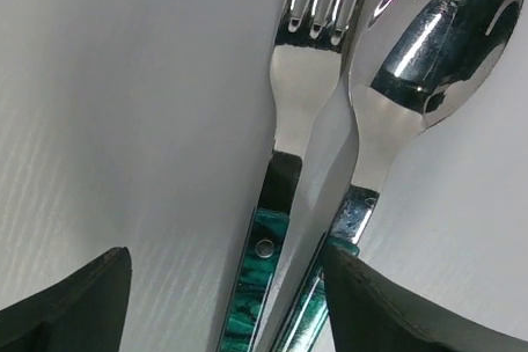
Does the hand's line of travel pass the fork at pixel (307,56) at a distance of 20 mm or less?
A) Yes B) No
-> B
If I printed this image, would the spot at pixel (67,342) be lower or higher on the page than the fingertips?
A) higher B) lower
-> B
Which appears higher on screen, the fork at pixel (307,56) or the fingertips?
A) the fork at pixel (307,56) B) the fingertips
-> A
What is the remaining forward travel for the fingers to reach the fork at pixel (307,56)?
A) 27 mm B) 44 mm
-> B
